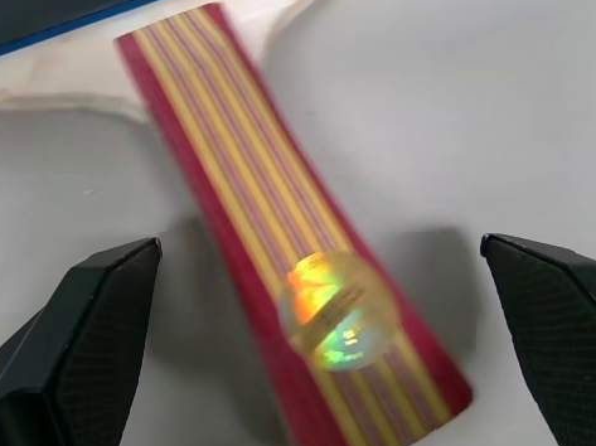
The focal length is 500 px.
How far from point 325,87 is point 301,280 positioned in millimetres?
60

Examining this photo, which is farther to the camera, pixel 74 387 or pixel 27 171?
pixel 27 171

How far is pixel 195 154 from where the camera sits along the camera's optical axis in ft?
0.338

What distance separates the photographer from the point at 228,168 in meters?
0.101

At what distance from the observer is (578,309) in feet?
0.243

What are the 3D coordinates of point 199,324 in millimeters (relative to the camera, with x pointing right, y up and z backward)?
(-21, -22, -105)

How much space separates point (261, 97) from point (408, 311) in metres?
0.052

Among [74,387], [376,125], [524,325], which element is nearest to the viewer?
[74,387]

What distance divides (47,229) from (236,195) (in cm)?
4.5

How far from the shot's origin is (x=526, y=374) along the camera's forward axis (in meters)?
0.090

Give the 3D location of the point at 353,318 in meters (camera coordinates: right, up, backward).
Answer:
(0.010, -0.017, -0.091)

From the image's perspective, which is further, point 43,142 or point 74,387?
point 43,142

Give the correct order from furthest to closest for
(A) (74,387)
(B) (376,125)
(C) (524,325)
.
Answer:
(B) (376,125) → (C) (524,325) → (A) (74,387)

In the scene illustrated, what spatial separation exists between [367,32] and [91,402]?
0.379ft

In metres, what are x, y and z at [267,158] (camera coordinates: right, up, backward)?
(-0.006, 0.013, -0.101)

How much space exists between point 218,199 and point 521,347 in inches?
2.46

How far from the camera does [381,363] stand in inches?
3.60

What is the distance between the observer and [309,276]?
92 millimetres

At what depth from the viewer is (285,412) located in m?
0.091

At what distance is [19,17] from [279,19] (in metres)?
0.062

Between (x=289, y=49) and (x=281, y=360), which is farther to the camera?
(x=289, y=49)

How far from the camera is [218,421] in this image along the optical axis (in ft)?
0.324

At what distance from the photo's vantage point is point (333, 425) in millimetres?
88
